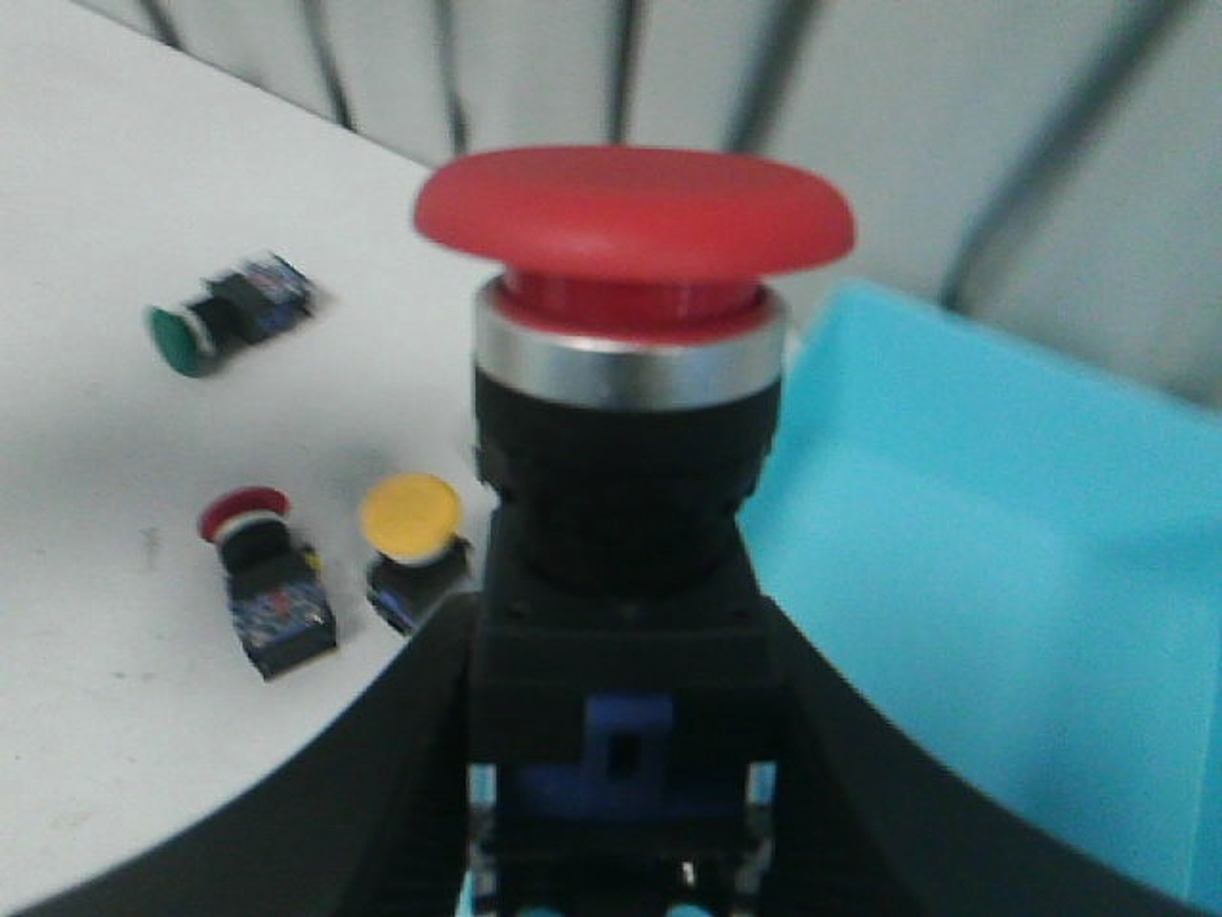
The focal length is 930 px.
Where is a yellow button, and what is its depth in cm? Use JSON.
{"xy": [413, 511], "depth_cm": 37.5}
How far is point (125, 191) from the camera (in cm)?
59.0
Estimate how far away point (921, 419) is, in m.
0.48
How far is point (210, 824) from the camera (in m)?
0.07
